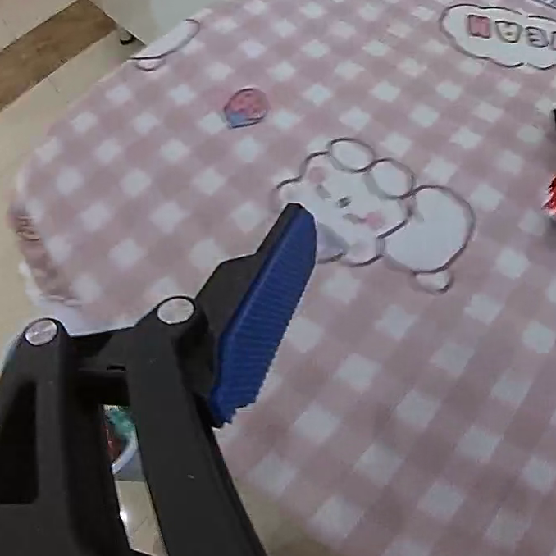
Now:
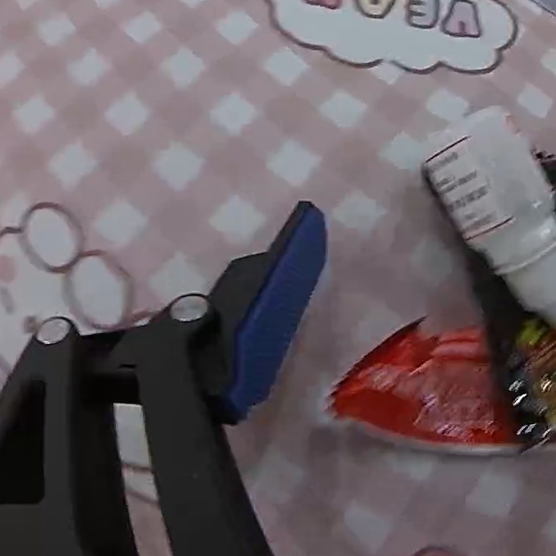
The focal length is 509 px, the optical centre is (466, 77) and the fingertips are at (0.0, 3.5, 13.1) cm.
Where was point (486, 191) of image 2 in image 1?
out of view
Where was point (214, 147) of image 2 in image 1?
[443, 106]
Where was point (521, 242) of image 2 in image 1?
out of view
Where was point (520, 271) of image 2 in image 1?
out of view
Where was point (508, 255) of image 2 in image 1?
out of view
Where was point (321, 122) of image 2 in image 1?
[498, 93]
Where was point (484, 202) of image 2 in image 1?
out of view
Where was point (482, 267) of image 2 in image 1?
out of view
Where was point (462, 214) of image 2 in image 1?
out of view
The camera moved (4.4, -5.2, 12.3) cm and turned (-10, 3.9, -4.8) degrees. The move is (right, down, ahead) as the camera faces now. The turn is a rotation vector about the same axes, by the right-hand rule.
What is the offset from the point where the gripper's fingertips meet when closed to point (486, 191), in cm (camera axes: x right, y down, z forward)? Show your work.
Match in image 1: out of view, so can't triangulate
Estimated depth ~ 11.9 cm
Right of the camera = (x - centre x) * depth / focal length = (486 - 466) * 11.9 / 509 = 0.5 cm
Down from the camera = (y - centre y) * depth / focal length = (191 - 77) * 11.9 / 509 = 2.7 cm
From the fingertips = (right, down, depth) - fingertips = (0.5, 2.7, 11.9) - (0.0, 3.5, 13.1) = (0.5, -0.8, -1.2) cm
Is that point where the fingertips would close? maybe
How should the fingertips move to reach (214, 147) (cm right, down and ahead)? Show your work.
Match in image 1: (443, 106)
Lens distortion: too large to triangulate
Estimated depth ~ 13.2 cm
Right of the camera ~ -7.2 cm
Down from the camera ~ 2.0 cm
From the fingertips = (right, down, depth) - fingertips = (-7.2, 2.0, 13.2) - (0.0, 3.5, 13.1) = (-7.2, -1.5, 0.1) cm
Is that point where the fingertips would close? no
